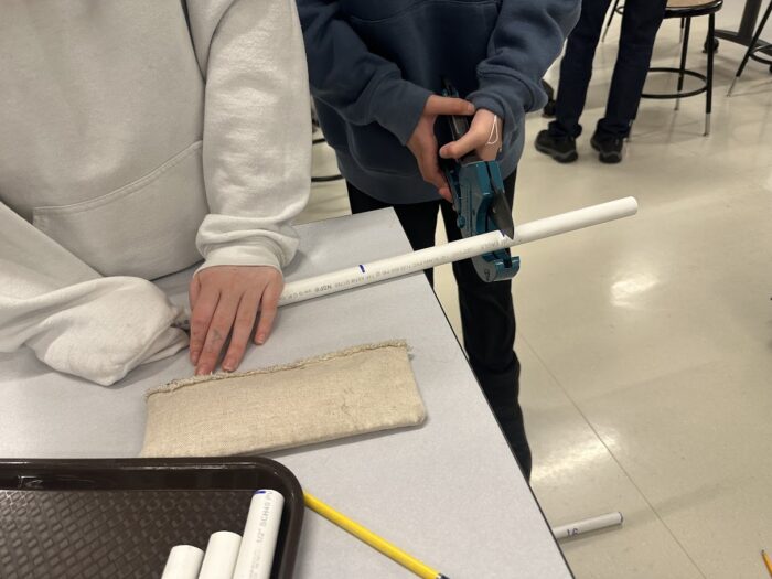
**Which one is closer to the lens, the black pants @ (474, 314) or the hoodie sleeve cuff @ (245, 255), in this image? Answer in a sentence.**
That would be the hoodie sleeve cuff.

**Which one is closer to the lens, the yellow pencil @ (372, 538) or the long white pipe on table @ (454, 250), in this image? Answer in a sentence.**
That would be the yellow pencil.

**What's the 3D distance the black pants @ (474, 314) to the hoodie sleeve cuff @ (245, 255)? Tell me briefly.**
~0.417 m

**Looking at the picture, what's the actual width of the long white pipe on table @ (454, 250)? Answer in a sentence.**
My estimate is 0.017 m.

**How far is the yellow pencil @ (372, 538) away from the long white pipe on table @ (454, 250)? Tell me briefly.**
0.306 m or so.

